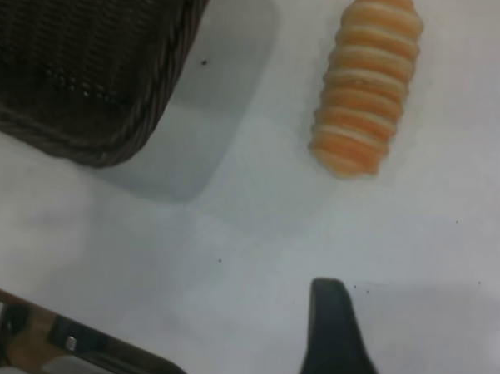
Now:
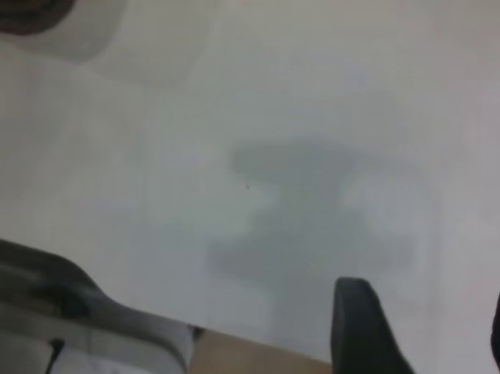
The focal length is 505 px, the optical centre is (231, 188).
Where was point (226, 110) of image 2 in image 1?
[341, 228]
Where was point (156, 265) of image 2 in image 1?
out of view
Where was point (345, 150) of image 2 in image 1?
[471, 274]
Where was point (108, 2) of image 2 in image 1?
[236, 130]
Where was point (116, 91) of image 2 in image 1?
[236, 207]
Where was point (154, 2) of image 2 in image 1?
[276, 130]
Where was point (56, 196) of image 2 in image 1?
[173, 304]
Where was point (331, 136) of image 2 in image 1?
[454, 259]
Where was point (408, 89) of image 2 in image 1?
out of view
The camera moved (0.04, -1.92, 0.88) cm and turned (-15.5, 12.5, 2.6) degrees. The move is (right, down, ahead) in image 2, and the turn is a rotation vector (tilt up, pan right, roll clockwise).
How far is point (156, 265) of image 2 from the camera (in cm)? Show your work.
In image 1: out of view, so can't triangulate
Estimated depth ≈ 39.5 cm
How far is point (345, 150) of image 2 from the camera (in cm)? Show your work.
In image 1: (471, 274)
Lens distortion: small
Corrected for the turn = (471, 274) rotated by (15.5, -12.5, -2.6) degrees = (346, 127)
Disparity in y = 127 − 150 = -23 px
Pixels from centre = 127 − 188 = -61 px
Depth = (focal length × move down − pixels from centre × move ahead) ÷ disparity = (505 × (-1.92) − (-61) × 0.88) ÷ (-23) = (-969.6 − (-53.68)) ÷ (-23) = -915.92 ÷ (-23) = 39.8 cm
